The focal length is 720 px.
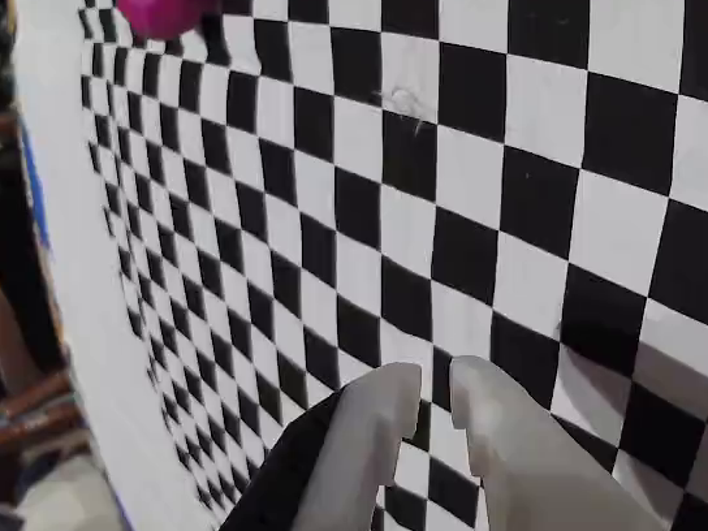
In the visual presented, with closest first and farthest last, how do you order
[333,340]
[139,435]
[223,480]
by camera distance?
[333,340] < [223,480] < [139,435]

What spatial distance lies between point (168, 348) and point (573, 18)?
30.1cm

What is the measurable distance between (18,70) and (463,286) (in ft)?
1.583

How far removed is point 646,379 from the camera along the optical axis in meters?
0.134

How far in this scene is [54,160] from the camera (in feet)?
1.559

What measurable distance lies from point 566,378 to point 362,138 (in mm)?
81

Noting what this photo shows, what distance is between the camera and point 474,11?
0.465ft

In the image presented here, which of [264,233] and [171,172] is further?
[171,172]

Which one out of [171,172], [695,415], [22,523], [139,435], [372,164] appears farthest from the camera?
[22,523]

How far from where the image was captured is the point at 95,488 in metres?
1.266

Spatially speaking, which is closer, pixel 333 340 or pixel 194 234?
pixel 333 340

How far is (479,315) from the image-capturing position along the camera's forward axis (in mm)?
169

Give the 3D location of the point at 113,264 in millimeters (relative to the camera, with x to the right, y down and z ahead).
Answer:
(-150, 0, 423)

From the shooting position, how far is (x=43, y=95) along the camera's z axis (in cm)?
45.3

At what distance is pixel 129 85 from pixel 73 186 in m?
0.164

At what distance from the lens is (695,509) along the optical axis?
13.0cm

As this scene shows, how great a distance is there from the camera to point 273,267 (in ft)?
0.812

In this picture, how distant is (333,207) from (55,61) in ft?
1.006

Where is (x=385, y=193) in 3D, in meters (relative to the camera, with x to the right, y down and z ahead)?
(0.008, -0.019, 0.184)

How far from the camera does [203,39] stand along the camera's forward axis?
246 millimetres

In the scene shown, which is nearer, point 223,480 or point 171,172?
point 171,172

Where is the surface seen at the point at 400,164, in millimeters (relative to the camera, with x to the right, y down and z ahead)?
(11, -25, 176)

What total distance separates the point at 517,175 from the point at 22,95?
0.493m
